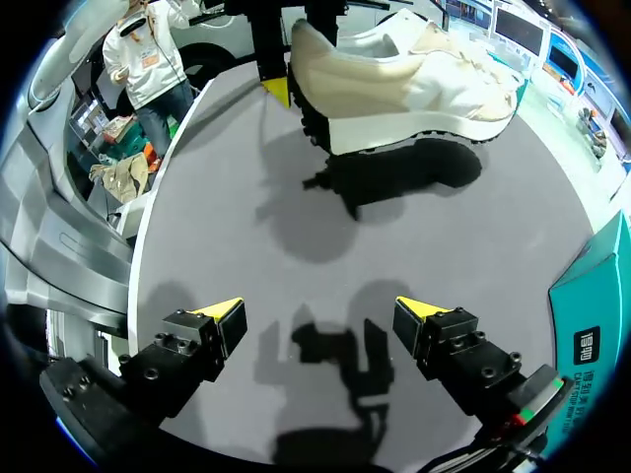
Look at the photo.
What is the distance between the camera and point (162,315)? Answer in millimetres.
208 mm
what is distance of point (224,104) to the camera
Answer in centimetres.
45.3 cm
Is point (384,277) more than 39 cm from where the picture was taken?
No
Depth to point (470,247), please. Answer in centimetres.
20.4 cm
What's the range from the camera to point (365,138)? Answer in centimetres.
16.3 cm
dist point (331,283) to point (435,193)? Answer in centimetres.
17.8 cm
